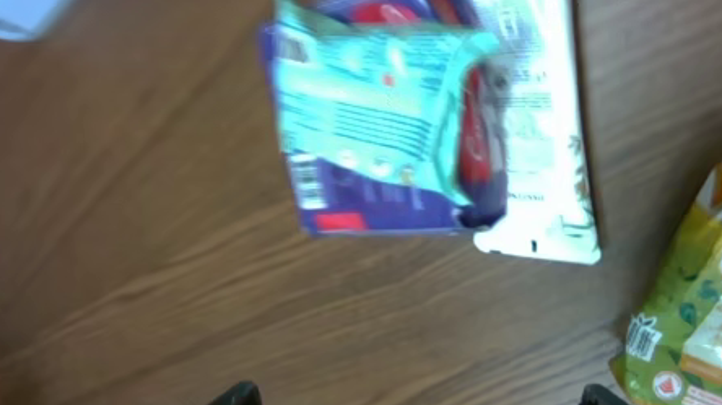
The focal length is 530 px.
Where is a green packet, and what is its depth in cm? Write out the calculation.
Location: (368, 80)
Opposite edges: (359, 173), (387, 24)
Span in the image = √((387 - 359)² + (173 - 24)²) = 152 px
True span ≈ 7.2 cm
Depth = focal length · true span / span in the image = 530 · 7.2 / 152 = 25.1 cm
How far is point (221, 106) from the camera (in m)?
0.38
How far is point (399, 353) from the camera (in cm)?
37.7
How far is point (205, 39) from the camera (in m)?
0.37
